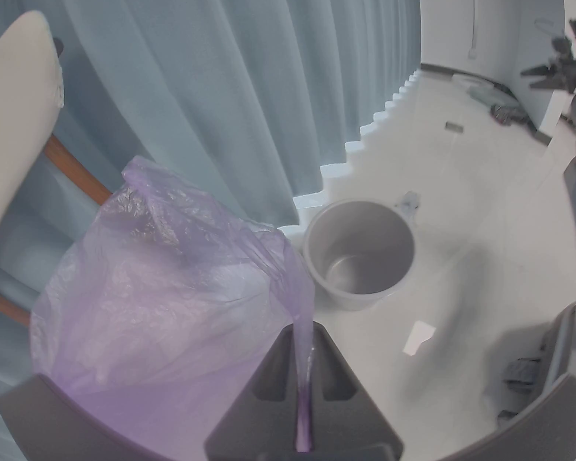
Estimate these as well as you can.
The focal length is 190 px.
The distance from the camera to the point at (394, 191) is 0.680 m.
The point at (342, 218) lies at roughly 0.454 m from the camera.
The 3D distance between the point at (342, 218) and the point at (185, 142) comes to 0.385 m.
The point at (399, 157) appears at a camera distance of 0.778 m.
